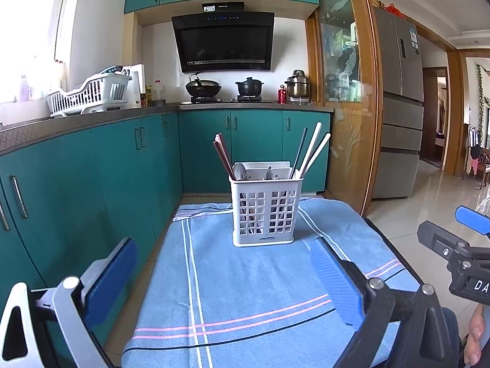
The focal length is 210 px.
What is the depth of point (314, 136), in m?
0.362
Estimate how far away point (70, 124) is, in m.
0.464
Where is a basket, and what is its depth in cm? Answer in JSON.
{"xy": [264, 205], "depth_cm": 41.1}
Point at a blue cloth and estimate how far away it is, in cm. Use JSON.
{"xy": [260, 307], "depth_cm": 29.2}
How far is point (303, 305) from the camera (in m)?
0.283
